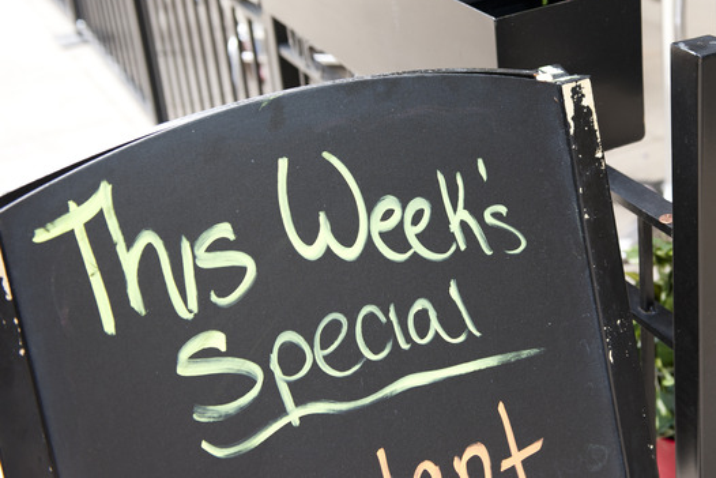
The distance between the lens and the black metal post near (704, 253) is 1.78 m.
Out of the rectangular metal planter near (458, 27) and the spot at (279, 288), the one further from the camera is the rectangular metal planter near (458, 27).
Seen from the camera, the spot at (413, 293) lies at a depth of 1.68 m.
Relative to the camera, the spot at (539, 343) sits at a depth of 1.74 m.
